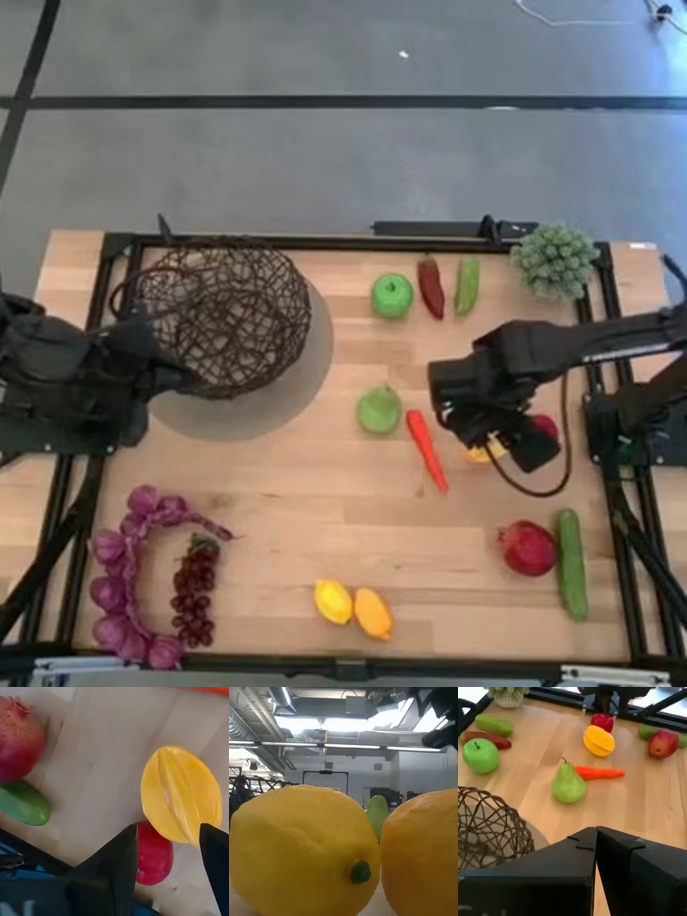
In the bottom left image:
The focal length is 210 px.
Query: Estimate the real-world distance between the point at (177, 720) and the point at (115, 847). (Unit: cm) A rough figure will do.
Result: 15 cm
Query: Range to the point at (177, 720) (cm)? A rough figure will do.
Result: 19 cm
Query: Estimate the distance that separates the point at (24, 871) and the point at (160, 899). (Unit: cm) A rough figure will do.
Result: 19 cm
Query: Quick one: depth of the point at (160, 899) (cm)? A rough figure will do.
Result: 29 cm
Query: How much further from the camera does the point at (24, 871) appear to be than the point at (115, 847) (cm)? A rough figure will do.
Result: 21 cm
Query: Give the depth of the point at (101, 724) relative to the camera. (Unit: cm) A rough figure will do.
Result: 21 cm
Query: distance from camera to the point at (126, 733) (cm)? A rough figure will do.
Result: 21 cm
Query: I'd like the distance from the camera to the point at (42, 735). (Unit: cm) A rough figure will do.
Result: 21 cm
